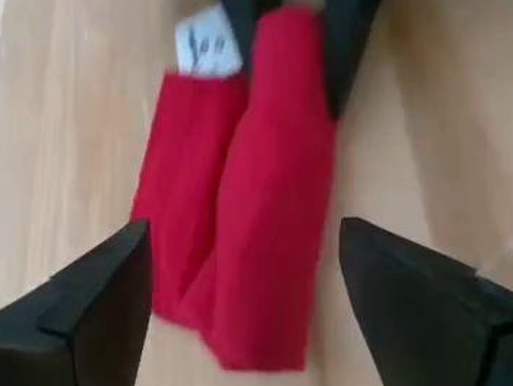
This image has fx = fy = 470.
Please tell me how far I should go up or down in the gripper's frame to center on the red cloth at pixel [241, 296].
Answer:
down: 4.5 centimeters
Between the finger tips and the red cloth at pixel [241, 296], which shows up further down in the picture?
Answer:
the red cloth at pixel [241, 296]
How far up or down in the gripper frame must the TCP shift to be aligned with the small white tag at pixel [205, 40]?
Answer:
up: 3.4 centimeters
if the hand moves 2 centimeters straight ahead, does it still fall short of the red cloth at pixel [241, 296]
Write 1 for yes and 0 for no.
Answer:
1
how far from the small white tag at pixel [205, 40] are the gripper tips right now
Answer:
15.2 centimeters
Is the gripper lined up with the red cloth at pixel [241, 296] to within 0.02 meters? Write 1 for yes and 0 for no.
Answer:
0
